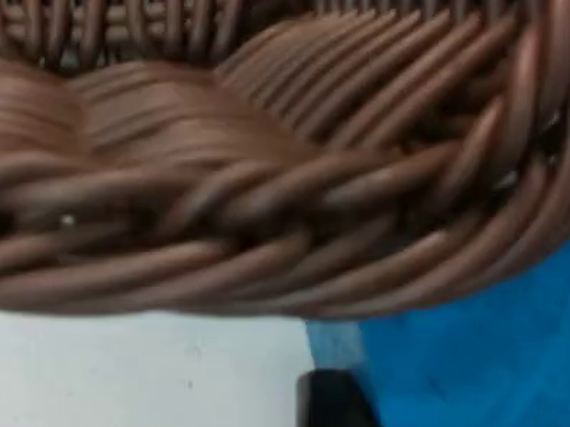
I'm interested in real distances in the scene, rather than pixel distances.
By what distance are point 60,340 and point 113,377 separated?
1.1 centimetres

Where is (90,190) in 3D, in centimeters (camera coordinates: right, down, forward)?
(-1.9, -0.2, 8.5)

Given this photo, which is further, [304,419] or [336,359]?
[336,359]

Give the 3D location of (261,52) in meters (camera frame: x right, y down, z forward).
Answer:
(-0.003, -0.023, 0.127)

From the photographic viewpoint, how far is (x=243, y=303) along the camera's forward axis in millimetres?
86

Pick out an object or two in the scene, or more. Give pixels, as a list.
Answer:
- blue cube [549, 361]

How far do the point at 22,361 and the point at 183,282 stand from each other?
0.070 meters

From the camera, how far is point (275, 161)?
0.287ft

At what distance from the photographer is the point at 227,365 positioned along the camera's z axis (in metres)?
0.149

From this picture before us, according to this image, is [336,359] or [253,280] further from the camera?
[336,359]

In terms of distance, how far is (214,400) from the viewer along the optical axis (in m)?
0.148

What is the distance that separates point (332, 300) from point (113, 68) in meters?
0.061

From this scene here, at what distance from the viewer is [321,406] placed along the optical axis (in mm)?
104

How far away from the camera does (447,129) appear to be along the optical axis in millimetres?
90

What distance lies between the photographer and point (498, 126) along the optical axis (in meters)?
0.086

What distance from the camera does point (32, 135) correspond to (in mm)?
96

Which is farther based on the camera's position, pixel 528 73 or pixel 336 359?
pixel 336 359

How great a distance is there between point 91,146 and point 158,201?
0.015 meters
